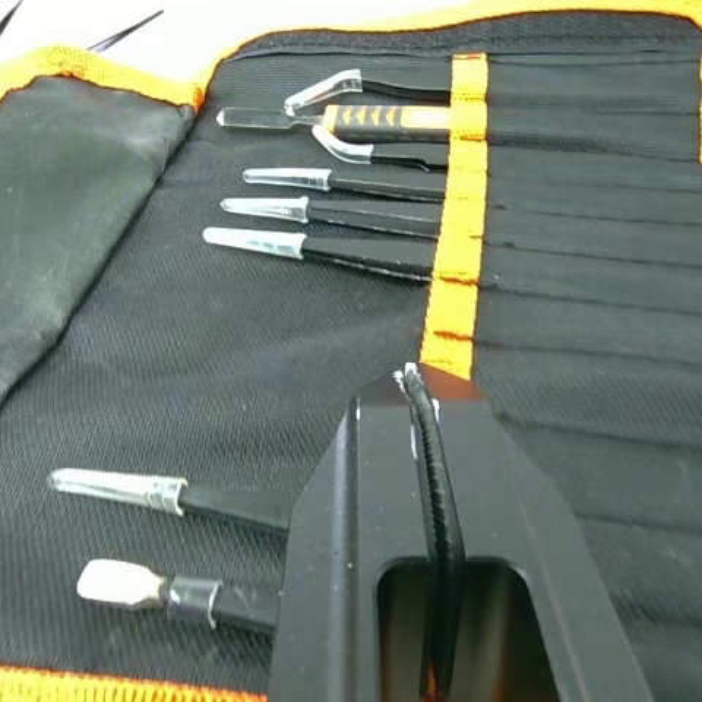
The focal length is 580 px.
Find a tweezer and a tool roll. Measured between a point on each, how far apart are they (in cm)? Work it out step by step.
Tweezer: pixel (424, 84), depth ≈ 17.0 cm
Tool roll: pixel (69, 328), depth ≈ 13.1 cm
Difference across the image ≈ 11.3 cm
Depth difference = 17.0 − 13.1 = 3.9 cm
Straight-line distance = √(difference across the image² + depth difference²) = √(11.3² + 3.9²) = 12.0 cm
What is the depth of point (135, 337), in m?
0.13
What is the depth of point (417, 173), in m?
0.15
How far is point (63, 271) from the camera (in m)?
0.14
